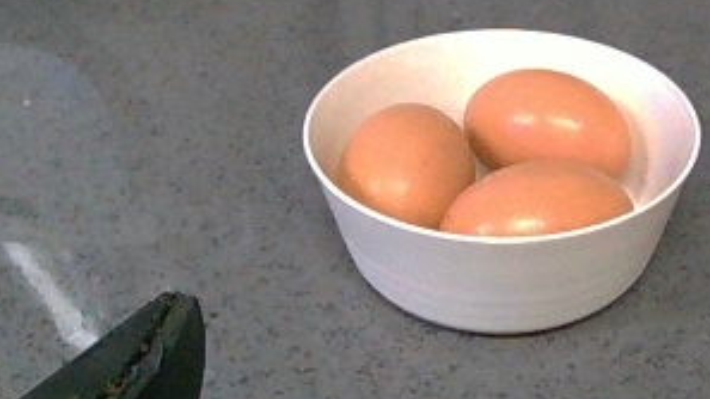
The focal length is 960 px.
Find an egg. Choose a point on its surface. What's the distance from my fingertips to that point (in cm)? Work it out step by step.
Where the fingertips would meet: at (571, 325), depth ≈ 10.0 cm
Egg: at (529, 113), depth ≈ 30.4 cm
Forward = object depth - fingertip depth = 30.4 - 10.0 = 20.4 cm
Right of the fingertips ≈ 0.2 cm
Down from the fingertips ≈ -2.2 cm
Distance = sqrt(forward^2 + right^2 + down^2) = sqrt(20.4^2 + 0.2^2 + (-2.2)^2) = 20.5 cm
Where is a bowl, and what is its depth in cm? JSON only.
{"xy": [481, 285], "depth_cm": 24.7}
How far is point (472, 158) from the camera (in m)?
0.293
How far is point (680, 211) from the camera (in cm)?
32.1
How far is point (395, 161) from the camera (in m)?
0.276
